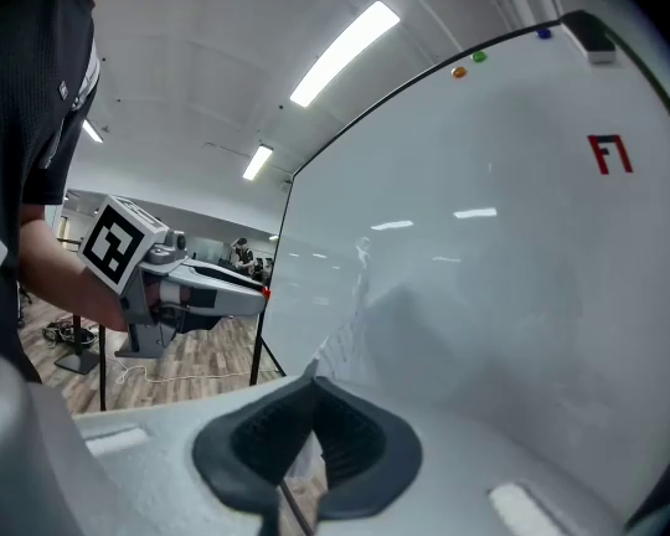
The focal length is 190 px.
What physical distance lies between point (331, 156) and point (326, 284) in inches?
18.68

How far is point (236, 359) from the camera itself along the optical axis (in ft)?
6.637

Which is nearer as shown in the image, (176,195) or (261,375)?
(261,375)

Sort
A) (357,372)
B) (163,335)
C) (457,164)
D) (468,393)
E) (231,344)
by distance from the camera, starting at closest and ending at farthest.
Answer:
(163,335) < (468,393) < (457,164) < (357,372) < (231,344)

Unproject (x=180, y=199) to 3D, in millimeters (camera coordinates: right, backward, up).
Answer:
(-3330, -3229, 1600)

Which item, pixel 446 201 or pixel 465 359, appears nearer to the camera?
pixel 465 359

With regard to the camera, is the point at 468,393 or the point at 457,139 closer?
the point at 468,393

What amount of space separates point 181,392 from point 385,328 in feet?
6.167

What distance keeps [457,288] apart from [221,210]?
186.62 inches

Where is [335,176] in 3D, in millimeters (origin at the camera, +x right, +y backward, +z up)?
(6, -583, 296)

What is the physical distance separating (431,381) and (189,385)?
79.44 inches

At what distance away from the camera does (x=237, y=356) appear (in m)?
2.098

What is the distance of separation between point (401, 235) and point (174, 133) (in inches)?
187.78

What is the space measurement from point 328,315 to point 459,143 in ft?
1.461

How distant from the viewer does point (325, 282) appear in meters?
0.497

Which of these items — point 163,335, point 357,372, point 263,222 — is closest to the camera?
point 163,335

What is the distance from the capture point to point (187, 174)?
3.194 m

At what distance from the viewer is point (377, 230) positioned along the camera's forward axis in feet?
1.247

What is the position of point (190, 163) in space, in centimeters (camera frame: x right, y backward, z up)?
(-307.9, -315.6, 239.4)

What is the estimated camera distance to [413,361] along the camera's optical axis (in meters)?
0.254

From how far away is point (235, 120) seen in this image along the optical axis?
2585mm

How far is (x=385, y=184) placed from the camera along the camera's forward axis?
1.283 ft

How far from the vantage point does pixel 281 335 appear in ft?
2.209
